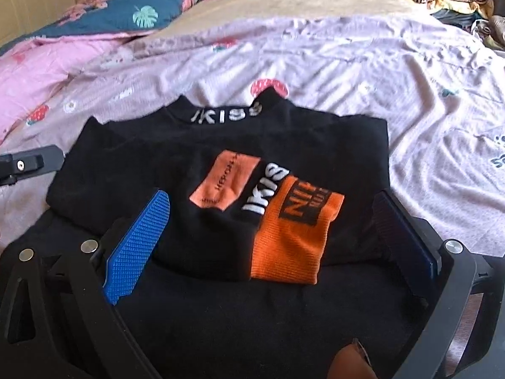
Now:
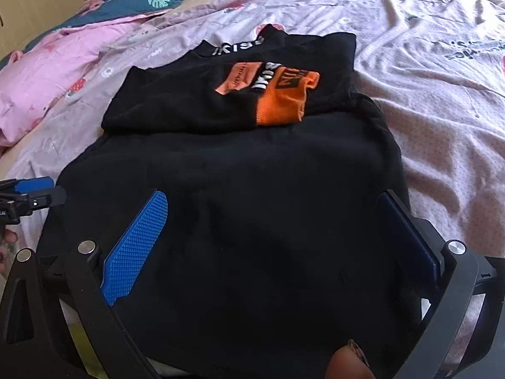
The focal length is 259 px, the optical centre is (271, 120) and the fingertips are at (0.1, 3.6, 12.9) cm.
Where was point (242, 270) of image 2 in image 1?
out of view
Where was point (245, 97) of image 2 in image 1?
[234, 227]
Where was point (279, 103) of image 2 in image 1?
[284, 248]
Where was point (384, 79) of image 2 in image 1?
[427, 204]
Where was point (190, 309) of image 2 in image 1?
out of view
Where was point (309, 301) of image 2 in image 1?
out of view
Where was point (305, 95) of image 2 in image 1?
[324, 239]
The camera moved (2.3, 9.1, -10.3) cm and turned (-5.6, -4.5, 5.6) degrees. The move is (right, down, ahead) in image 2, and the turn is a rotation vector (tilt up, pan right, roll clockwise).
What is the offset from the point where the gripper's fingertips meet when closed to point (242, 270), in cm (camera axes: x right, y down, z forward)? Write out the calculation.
Same point in image 1: out of view, so can't triangulate
Estimated depth ≈ 16.6 cm
Right of the camera ≈ -2.1 cm
Down from the camera ≈ 11.0 cm
Offset = (right, down, depth) - fingertips = (-2.1, 11.0, 16.6) - (0.1, 3.6, 12.9) = (-2.2, 7.4, 3.7) cm
Between the fingers? no
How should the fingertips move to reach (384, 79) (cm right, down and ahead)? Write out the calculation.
Same point in image 1: (427, 204)
Lens distortion: too large to triangulate
Estimated depth ≈ 29.0 cm
Right of the camera ≈ 13.7 cm
Down from the camera ≈ -5.0 cm
Offset = (right, down, depth) - fingertips = (13.7, -5.0, 29.0) - (0.1, 3.6, 12.9) = (13.6, -8.6, 16.1) cm
Between the fingers? no
